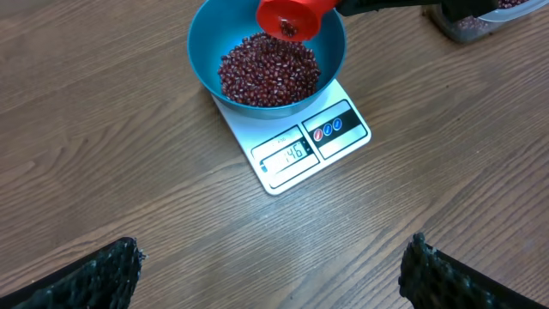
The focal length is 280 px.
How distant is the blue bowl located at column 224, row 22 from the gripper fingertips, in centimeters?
approximately 31.8 centimeters

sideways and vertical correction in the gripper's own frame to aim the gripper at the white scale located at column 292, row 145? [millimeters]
right 21 millimeters, down 69 millimeters

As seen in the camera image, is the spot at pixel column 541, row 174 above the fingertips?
yes

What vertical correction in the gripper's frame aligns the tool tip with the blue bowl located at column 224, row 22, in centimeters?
up 6.8 centimeters

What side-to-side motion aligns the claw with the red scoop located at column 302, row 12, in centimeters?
right 2.5 centimeters

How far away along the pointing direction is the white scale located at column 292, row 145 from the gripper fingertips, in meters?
approximately 0.245 meters

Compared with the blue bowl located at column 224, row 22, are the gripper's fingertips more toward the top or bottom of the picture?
bottom

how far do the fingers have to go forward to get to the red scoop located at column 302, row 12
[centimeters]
approximately 22.6 centimeters

